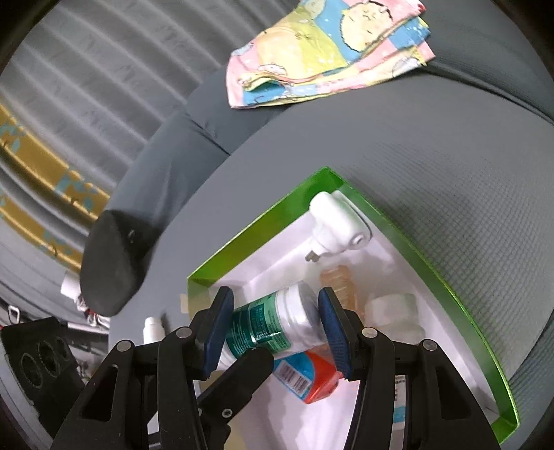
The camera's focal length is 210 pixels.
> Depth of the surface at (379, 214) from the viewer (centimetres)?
13.9 centimetres.
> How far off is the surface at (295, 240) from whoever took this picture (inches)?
9.5 inches.
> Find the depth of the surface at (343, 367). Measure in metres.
0.070 metres.
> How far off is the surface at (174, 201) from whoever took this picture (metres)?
0.598 metres.
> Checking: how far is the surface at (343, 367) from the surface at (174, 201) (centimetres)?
64.7 centimetres.
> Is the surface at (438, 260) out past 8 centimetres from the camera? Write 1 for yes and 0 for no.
1
